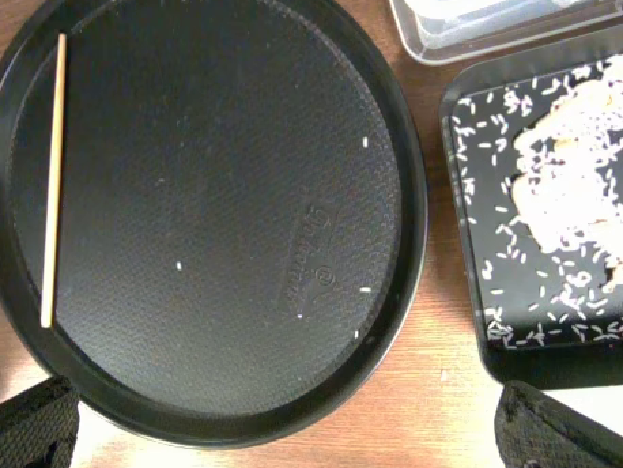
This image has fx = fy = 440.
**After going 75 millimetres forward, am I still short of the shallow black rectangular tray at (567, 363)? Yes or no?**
Yes

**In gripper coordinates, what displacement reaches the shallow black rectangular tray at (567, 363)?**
Right 169 millimetres, then down 106 millimetres, then forward 138 millimetres

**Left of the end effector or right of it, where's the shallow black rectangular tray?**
right

